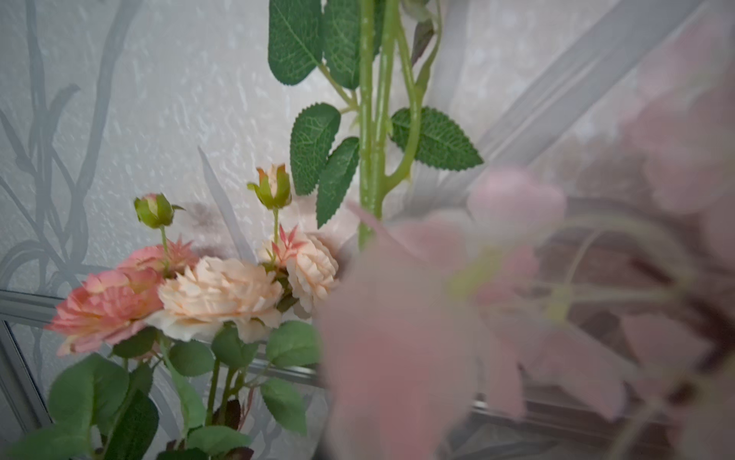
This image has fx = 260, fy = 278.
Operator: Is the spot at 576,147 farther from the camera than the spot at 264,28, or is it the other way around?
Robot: spot at 264,28
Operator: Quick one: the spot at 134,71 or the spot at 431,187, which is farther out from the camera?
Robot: spot at 134,71
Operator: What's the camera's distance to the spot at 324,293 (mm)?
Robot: 209
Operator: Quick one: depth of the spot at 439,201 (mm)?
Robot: 221
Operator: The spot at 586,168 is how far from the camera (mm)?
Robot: 186
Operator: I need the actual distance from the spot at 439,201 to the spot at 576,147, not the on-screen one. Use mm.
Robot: 100
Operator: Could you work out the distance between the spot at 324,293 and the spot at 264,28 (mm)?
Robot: 217
